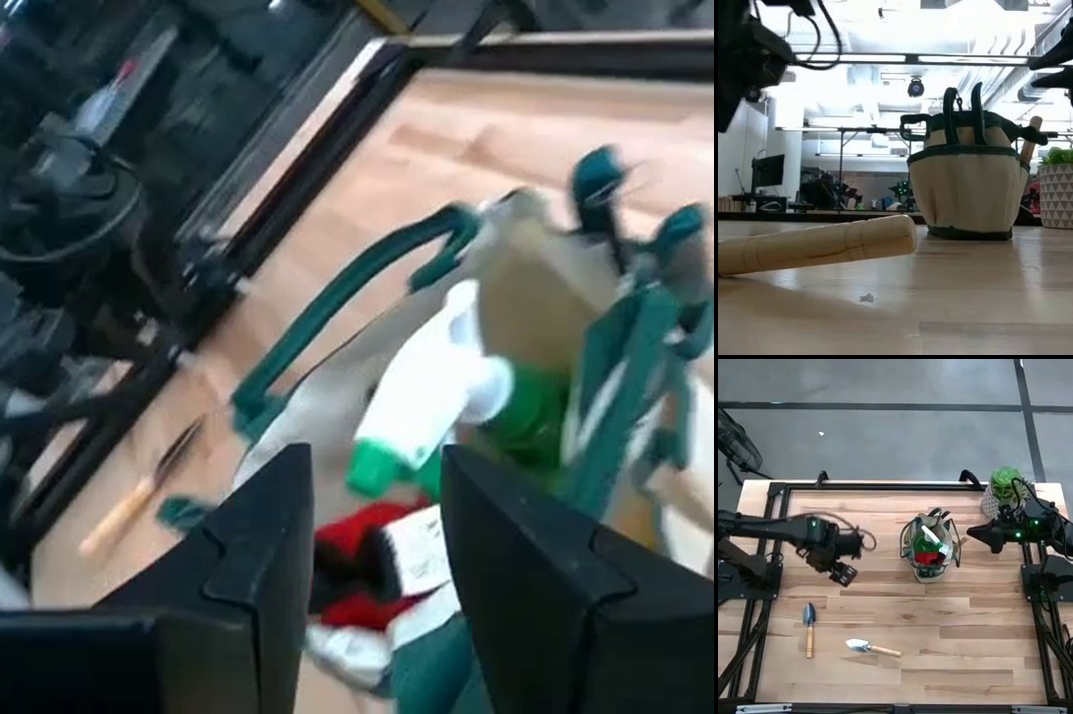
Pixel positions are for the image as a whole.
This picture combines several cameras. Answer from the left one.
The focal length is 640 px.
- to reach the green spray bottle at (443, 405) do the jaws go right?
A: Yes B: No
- A
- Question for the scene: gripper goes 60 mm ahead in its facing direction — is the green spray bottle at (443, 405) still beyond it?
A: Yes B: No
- A
